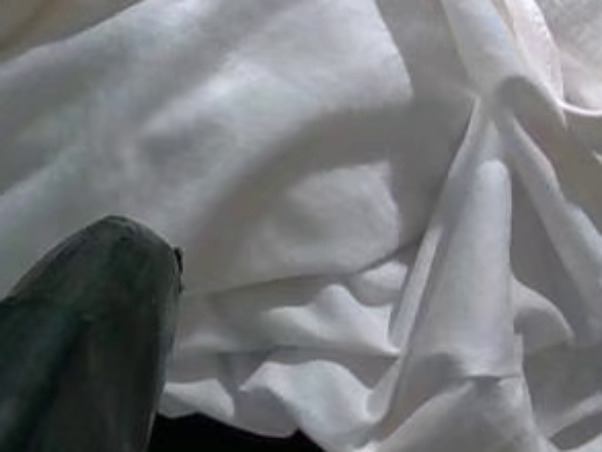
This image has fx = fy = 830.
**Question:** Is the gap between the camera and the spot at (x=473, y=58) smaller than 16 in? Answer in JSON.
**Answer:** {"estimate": true}

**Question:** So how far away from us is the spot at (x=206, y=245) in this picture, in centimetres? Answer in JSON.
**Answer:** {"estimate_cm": 20.4}

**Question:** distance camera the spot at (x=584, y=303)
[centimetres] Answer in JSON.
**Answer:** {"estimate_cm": 23.3}

